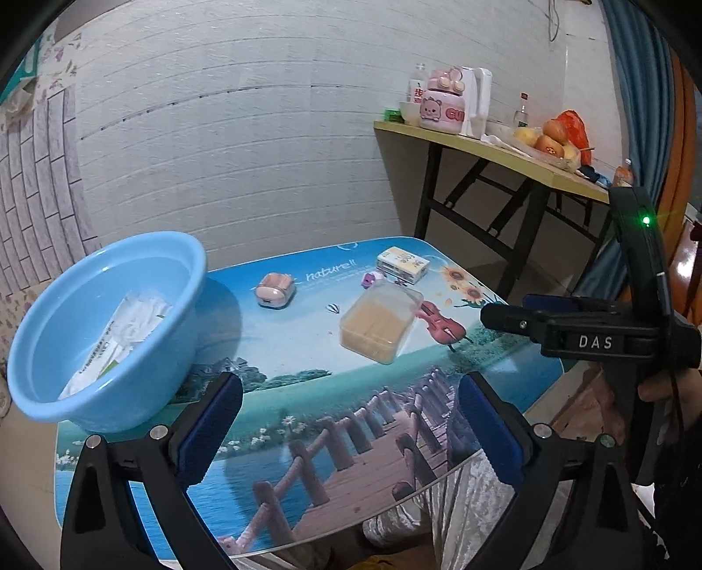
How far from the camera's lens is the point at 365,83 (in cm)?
60.7

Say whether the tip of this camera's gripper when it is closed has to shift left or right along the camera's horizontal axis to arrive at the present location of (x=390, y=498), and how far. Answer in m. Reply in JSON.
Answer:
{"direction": "right", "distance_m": 0.029}

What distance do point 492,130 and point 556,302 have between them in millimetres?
777

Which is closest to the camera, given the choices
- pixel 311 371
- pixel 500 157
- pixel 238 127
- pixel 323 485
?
pixel 323 485

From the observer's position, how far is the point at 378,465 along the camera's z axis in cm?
17.1

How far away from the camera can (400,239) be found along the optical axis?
0.477m

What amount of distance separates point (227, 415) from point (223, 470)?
4.68 inches

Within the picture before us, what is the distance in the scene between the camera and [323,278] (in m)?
0.364

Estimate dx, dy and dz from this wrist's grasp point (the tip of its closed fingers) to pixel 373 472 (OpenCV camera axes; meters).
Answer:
(0.017, 0.093, 0.036)

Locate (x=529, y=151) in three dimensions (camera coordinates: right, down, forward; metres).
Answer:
(0.506, -0.413, 0.555)

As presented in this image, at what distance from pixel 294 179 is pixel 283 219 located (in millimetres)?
130

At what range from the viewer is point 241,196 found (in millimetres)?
695

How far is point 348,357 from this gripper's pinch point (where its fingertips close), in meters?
0.129

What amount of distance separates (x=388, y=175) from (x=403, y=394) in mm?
794

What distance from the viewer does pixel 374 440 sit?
0.618 ft

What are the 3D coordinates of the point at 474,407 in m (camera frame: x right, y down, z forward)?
(0.048, 0.042, 0.089)

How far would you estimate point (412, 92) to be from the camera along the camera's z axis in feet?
2.085

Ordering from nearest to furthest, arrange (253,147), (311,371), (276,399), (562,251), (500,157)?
(276,399)
(311,371)
(500,157)
(253,147)
(562,251)

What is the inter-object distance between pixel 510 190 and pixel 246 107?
74.1cm

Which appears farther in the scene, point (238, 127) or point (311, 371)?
point (238, 127)

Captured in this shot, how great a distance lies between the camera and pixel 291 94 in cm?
56.6

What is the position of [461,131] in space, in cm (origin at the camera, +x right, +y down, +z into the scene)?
(29.2, -43.6, 56.9)

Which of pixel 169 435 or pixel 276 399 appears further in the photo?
pixel 276 399

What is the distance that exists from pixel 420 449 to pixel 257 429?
0.426ft

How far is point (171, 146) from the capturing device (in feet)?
1.691

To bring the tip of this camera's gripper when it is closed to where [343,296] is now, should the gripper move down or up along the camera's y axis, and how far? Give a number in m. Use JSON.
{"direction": "up", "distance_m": 0.036}
